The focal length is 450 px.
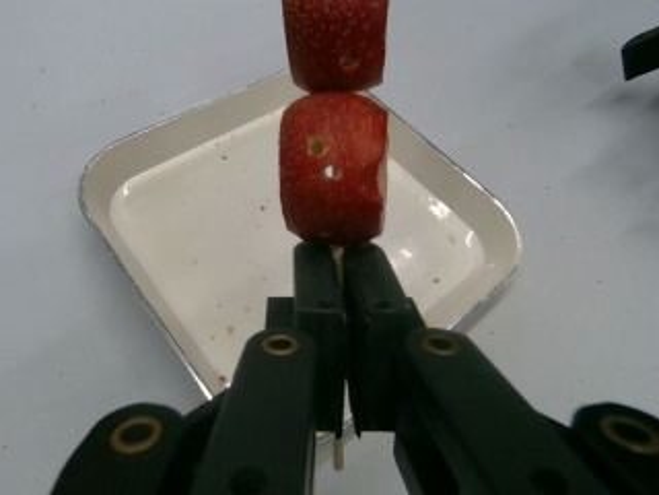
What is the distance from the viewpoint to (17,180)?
0.19 m

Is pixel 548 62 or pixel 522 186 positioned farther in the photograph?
pixel 548 62

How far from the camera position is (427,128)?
257mm

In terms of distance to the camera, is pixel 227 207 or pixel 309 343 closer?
pixel 309 343

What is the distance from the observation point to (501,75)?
298 millimetres

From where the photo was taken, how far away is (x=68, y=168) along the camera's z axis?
0.654 feet

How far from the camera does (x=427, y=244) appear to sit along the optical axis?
0.21m

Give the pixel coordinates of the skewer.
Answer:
(338,452)

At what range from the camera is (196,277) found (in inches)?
7.05

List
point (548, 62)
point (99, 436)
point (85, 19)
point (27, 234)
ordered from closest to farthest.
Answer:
1. point (99, 436)
2. point (27, 234)
3. point (85, 19)
4. point (548, 62)

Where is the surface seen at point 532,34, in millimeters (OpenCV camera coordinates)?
(144, -152, 332)

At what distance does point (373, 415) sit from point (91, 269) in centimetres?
14.4

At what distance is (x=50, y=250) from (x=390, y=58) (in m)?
0.23

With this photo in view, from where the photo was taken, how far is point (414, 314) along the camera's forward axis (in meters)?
0.08

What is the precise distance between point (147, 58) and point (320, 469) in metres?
0.23

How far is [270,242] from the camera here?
194mm

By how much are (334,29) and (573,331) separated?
0.17 metres

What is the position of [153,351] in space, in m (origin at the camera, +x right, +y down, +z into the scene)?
(-0.066, 0.039, 0.163)
